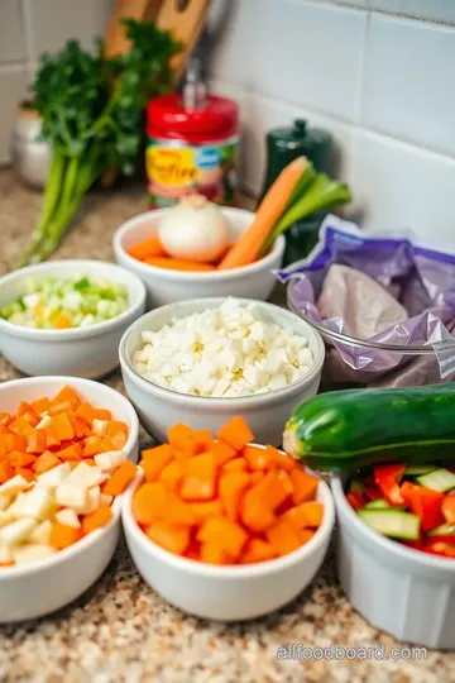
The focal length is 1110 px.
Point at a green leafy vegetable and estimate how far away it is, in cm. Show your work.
Position in the image: (92, 120)
Edges: (24, 264), (143, 22)
Span in pixels = √((143 − 24)² + (264 − 22)²) = 270 px
Actual span ≈ 26.5 cm
Distance from the camera = focal length × actual span / span in pixels = 1110 × 26.5 / 270 = 108.9 cm
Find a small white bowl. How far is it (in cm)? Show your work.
Position in the image: (228, 579)
Edges: (137, 567), (316, 569)
Span in pixels = √((316 − 137)² + (569 − 567)²) = 179 px
Actual span ≈ 10.4 cm
Distance from the camera = focal length × actual span / span in pixels = 1110 × 10.4 / 179 = 64.5 cm
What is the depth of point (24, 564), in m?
0.639
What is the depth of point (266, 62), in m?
1.071
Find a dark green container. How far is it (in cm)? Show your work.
Position in the image: (285, 156)
Edges: (297, 119), (300, 258)
Span in pixels = √((300 − 297)² + (258 − 119)²) = 139 px
Actual span ≈ 12.3 cm
Distance from the camera = focal length × actual span / span in pixels = 1110 × 12.3 / 139 = 98.2 cm
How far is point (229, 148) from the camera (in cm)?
103.2
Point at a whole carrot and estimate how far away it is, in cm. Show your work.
Position in the image: (264, 216)
Edges: (225, 270), (305, 157)
Span in pixels = √((305 − 225)² + (270 − 157)²) = 138 px
Actual span ≈ 11.4 cm
Distance from the camera = focal length × actual span / span in pixels = 1110 × 11.4 / 138 = 91.7 cm
